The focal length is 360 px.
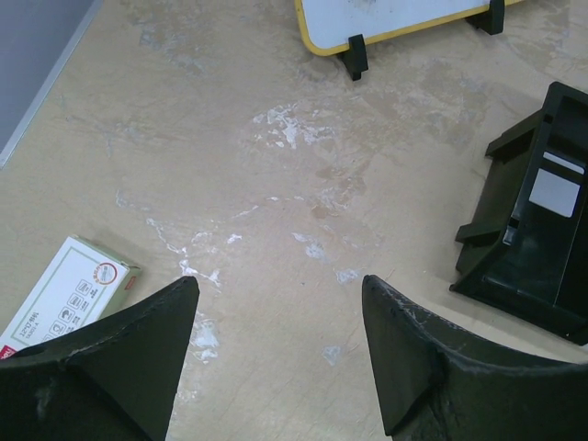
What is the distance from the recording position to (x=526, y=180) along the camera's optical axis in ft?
0.858

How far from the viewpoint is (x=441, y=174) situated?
34.3 centimetres

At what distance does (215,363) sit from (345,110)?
0.858 feet

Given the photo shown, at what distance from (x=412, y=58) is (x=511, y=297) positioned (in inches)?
9.68

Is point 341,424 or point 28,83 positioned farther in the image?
point 28,83

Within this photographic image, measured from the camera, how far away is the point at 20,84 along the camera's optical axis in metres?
0.335

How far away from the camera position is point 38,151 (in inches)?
12.79

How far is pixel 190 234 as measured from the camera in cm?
32.1

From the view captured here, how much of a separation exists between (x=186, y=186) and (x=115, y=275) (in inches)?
3.84

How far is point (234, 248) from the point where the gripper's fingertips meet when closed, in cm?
18.0

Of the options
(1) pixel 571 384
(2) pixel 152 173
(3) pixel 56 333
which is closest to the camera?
(1) pixel 571 384

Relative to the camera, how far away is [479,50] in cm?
36.6

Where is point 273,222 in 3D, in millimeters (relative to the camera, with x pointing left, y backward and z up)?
(23, -327, 1)

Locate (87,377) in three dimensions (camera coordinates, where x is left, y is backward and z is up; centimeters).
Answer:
(4.1, -6.8, -3.0)

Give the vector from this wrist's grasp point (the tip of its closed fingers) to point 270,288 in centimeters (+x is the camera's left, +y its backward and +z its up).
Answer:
(1.7, -17.0, -3.2)

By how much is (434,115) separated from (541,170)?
11.7 centimetres

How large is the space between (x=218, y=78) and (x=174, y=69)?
44 millimetres

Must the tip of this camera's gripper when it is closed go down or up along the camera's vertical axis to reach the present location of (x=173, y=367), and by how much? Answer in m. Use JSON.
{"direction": "down", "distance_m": 0.022}

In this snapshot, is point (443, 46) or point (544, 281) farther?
point (443, 46)

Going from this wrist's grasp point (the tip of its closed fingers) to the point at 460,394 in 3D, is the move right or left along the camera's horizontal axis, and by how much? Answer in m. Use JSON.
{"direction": "right", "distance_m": 0.036}

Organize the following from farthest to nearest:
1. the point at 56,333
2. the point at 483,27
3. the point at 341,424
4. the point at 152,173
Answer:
the point at 483,27
the point at 152,173
the point at 341,424
the point at 56,333

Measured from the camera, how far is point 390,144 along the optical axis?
345mm

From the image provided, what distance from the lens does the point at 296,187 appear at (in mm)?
333

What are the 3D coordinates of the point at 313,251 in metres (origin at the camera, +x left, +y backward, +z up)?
(-0.014, -0.325, -0.025)

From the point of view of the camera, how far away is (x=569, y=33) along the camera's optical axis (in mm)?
376

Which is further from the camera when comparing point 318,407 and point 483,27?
point 483,27

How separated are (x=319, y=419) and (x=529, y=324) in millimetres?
210
